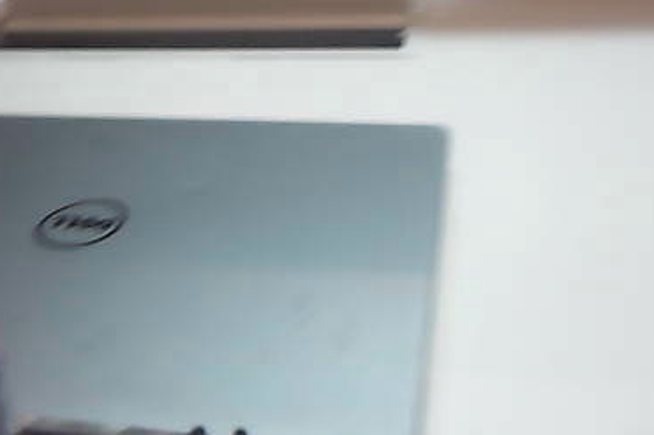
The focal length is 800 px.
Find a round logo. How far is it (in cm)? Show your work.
Position in the image: (87, 222)
Edge pixels: (39, 222), (124, 222)
Size in the image = 124 - 39 = 85 px
Real size ≈ 4.0 cm
Distance from the camera = focal length * real size / size in the image = 800 * 4.0 / 85 = 37.6 cm
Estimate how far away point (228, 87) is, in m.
0.560
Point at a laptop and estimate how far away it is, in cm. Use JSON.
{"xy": [170, 277], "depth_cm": 32.6}
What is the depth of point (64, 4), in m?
0.729
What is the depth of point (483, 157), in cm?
44.0
